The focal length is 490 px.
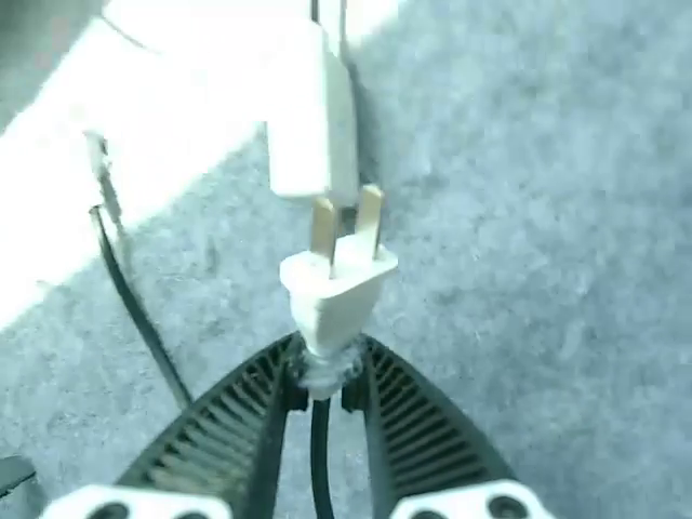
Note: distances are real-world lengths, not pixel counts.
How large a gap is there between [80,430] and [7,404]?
0.07 m

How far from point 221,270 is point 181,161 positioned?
5.5 centimetres

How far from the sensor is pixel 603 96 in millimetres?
143

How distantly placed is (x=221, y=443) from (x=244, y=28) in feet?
0.58

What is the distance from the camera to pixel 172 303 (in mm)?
222

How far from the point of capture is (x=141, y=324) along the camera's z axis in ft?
0.76

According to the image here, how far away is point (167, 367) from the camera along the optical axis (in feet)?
0.73

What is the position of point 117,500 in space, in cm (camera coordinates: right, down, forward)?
(-3.7, 3.6, 7.4)

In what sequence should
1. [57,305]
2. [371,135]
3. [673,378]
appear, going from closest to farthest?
1. [673,378]
2. [371,135]
3. [57,305]

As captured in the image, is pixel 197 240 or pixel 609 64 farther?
pixel 197 240

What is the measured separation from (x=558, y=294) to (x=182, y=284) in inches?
6.17

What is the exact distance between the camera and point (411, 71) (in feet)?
0.56

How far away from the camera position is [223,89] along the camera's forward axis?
0.688 feet

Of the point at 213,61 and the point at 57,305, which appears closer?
the point at 213,61

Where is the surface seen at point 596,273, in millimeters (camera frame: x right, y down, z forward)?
(70, 4, 144)

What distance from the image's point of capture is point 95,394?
245mm

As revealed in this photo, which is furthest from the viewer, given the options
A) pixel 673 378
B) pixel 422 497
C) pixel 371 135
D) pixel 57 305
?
pixel 57 305

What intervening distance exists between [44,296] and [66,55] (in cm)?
13.0

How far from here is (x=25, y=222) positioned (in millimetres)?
275

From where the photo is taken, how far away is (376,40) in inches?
6.98

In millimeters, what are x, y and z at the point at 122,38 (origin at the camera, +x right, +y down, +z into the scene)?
(-115, -108, 239)

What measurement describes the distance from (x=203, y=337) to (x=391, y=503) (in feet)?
0.50

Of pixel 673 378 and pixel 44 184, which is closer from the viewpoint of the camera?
pixel 673 378
